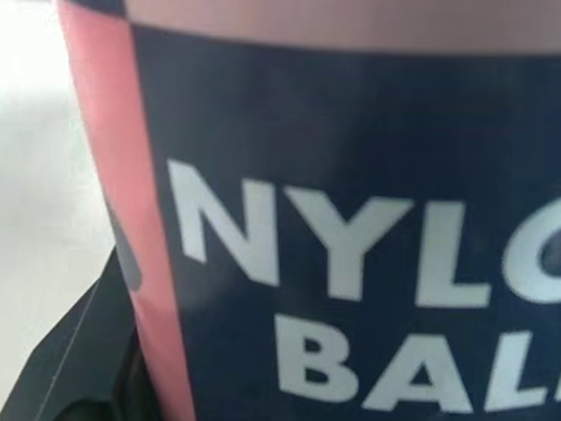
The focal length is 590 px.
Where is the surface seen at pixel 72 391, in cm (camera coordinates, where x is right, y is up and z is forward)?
(-2.0, -1.8, 5.8)

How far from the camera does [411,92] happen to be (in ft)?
0.136

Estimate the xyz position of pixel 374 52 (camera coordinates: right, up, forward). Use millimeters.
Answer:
(7, 11, 41)

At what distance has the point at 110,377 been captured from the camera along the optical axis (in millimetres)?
59

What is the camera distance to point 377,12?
39 mm

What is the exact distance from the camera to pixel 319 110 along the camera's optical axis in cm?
4.3

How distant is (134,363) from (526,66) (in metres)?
0.047

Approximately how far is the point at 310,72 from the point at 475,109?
12mm

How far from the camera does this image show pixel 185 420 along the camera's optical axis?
59 millimetres

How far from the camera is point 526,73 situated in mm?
40

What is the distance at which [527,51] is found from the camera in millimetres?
39

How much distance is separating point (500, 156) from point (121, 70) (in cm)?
3.2

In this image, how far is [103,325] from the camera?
0.212ft

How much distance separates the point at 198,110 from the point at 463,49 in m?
0.021

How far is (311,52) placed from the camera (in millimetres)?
42

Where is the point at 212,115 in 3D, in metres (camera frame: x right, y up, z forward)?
(-0.005, 0.008, 0.047)
